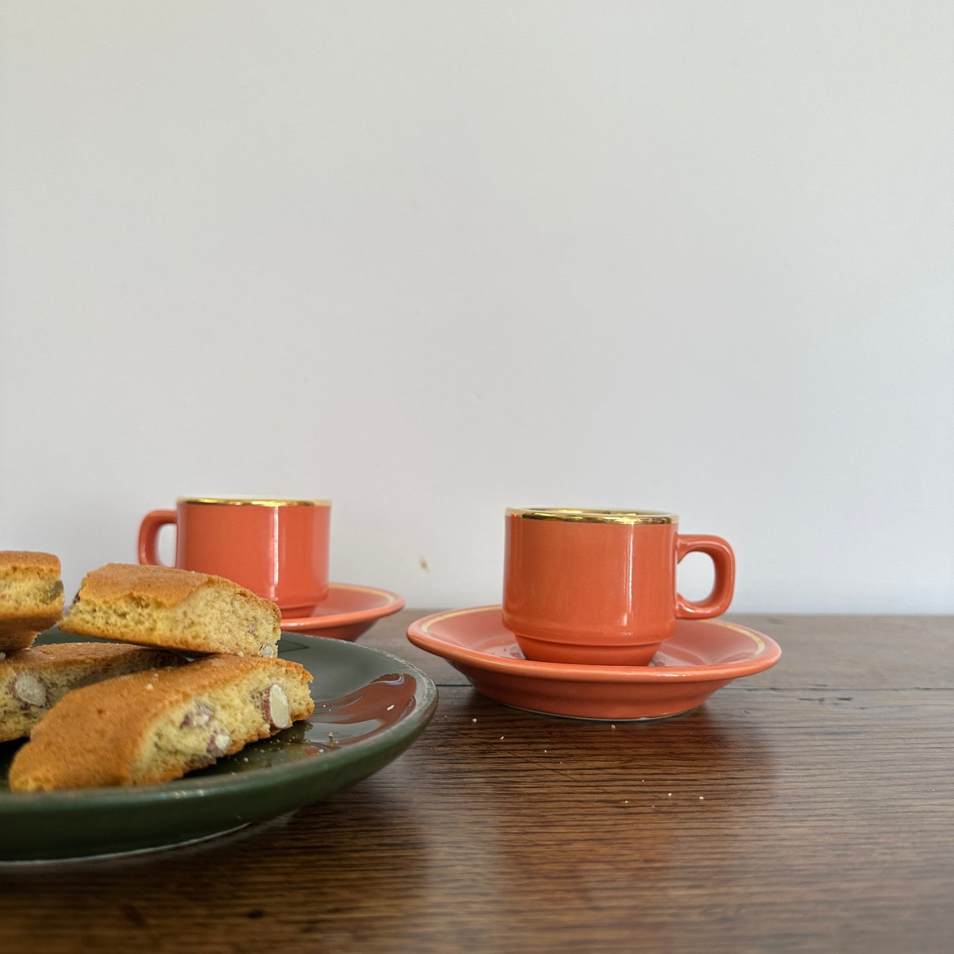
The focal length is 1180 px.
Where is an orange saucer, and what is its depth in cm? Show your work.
Location: (596, 686)
Opposite edges: (407, 637), (774, 663)
Apparent size = sqrt((774 - 407)^2 + (663 - 637)^2) = 368 px
True size: about 11.8 cm
Depth = focal length * true size / apparent size = 1180 * 11.8 / 368 = 37.8 cm
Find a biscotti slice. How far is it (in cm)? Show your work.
Location: (161, 724)
Opposite edges: (10, 770), (310, 679)
Apparent size = sqrt((310 - 10)^2 + (770 - 679)^2) = 313 px
True size: about 8.0 cm
Depth = focal length * true size / apparent size = 1180 * 8.0 / 313 = 30.2 cm
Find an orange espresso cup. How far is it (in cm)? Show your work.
Location: (601, 583)
Opposite edges: (504, 587), (735, 577)
Apparent size = sqrt((735 - 504)^2 + (587 - 577)^2) = 231 px
True size: about 7.8 cm
Depth = focal length * true size / apparent size = 1180 * 7.8 / 231 = 39.8 cm
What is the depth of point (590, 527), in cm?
39.5
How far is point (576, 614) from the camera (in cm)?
39.4
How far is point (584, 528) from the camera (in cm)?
39.5
